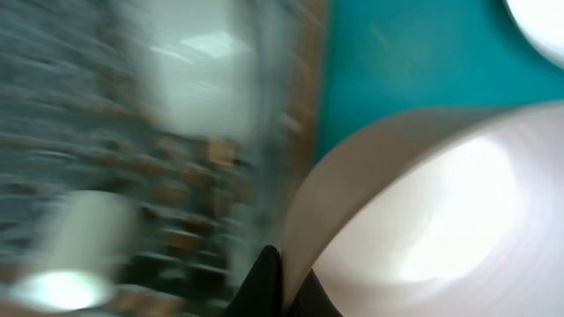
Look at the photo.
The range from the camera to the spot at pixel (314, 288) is 7 cm.
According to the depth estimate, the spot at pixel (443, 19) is 24 cm from the camera.
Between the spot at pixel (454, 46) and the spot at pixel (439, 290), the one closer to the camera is the spot at pixel (439, 290).
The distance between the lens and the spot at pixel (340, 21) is 26 cm.
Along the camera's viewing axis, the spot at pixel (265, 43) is 28 cm out.
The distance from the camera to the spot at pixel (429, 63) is 25 cm.
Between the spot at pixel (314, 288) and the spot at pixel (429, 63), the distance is 25 cm.
